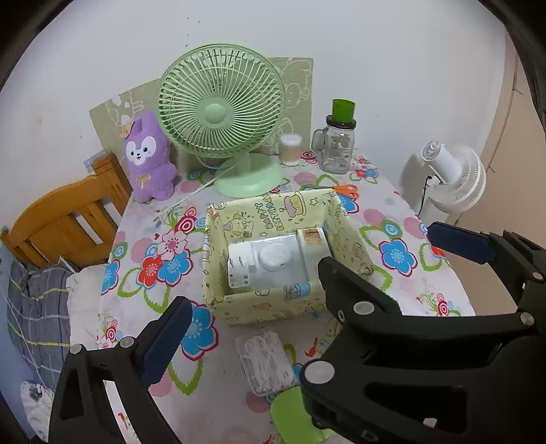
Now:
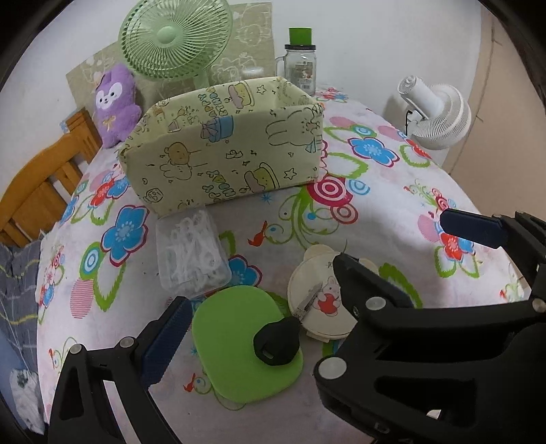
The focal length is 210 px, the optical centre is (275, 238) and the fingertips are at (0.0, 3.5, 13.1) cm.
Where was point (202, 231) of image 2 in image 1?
[273, 349]
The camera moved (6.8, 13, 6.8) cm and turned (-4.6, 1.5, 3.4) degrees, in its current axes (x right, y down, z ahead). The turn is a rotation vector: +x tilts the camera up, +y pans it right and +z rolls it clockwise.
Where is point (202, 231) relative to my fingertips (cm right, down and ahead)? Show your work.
Match in image 1: (273, 349)
Lens distortion: too large to triangulate
Depth by eye ≈ 18.4 cm
Right of the camera ≈ -6.7 cm
Down from the camera ≈ -0.7 cm
From the fingertips = (right, down, depth) − fingertips = (-6.7, -0.7, 18.4) − (0.0, 3.5, 13.1) = (-6.7, -4.2, 5.3) cm
Would the fingertips close on that exact spot? no
